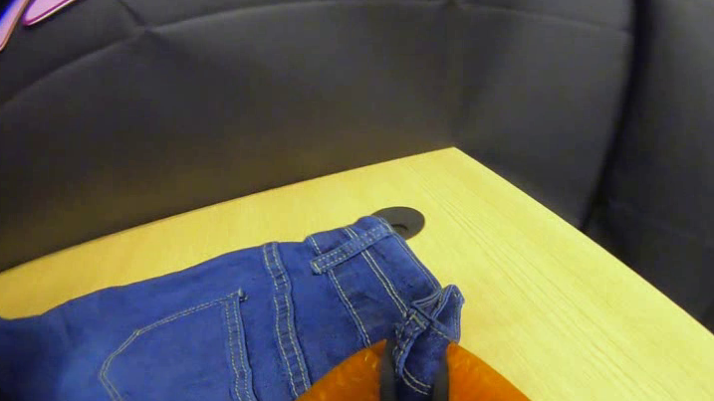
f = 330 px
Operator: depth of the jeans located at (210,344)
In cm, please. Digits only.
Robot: 16.6
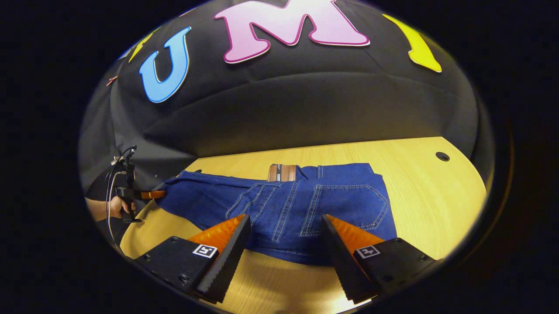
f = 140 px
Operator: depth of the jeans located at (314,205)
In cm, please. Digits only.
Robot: 21.1
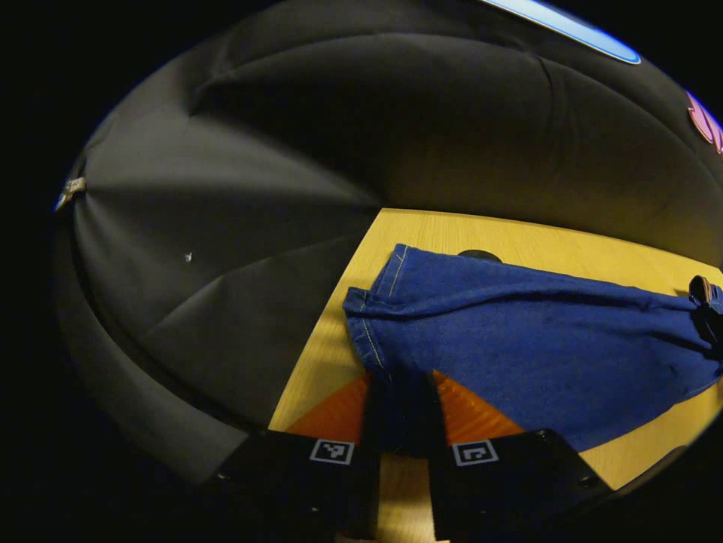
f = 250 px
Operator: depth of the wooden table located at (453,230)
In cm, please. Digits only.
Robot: 31.7
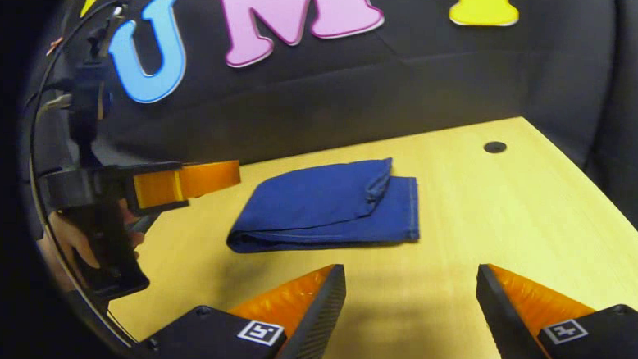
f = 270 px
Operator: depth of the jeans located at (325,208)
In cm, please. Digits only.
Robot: 49.1
